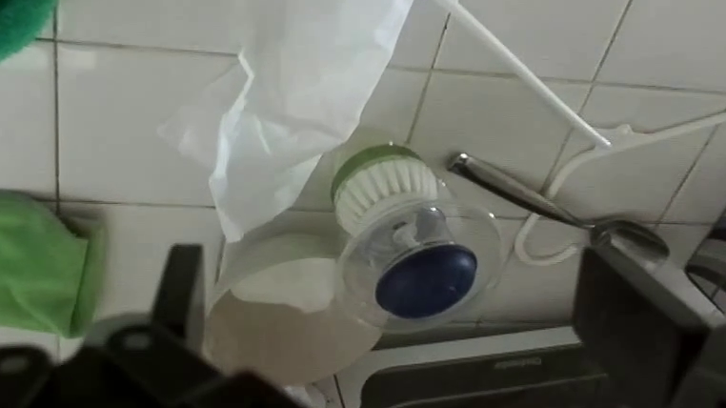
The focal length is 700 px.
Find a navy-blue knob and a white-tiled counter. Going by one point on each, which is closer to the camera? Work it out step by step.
Navy-blue knob: at (426, 281), depth: about 37.3 cm
White-tiled counter: at (135, 124), depth: about 42.5 cm
Depths: 37.3 < 42.5
Closer to the camera: navy-blue knob
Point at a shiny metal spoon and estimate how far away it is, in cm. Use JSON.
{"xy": [521, 193], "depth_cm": 49.0}
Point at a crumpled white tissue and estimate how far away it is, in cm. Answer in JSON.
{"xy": [307, 57], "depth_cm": 39.1}
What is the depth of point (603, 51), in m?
0.437
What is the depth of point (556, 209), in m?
0.501
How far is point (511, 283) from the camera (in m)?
0.553
